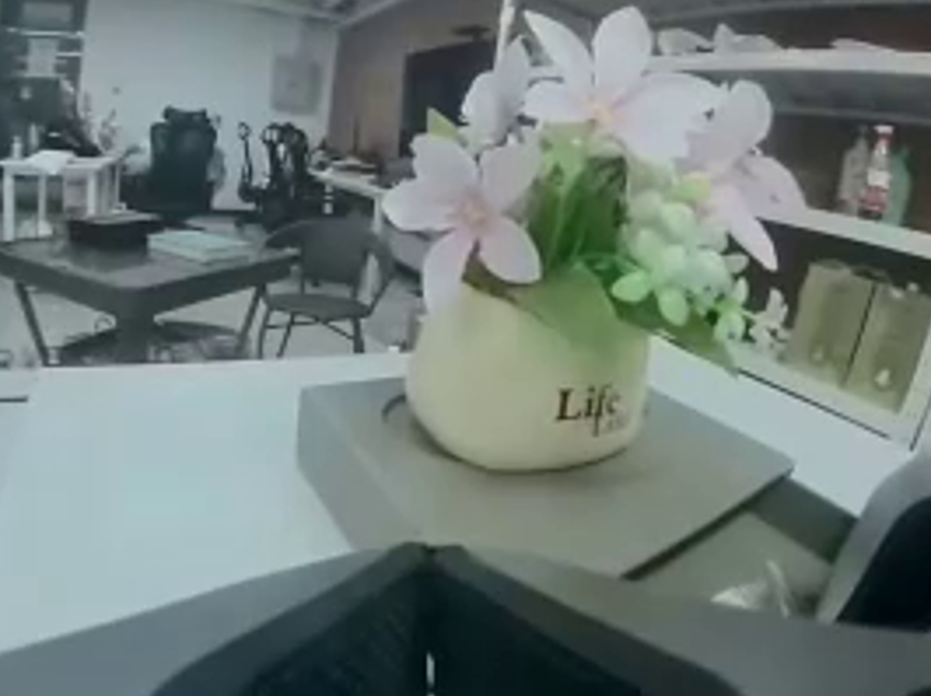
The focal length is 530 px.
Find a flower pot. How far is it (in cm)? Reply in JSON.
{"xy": [509, 393], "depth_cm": 22.4}
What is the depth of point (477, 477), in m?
0.229
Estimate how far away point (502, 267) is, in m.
0.199
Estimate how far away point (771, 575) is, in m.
0.225
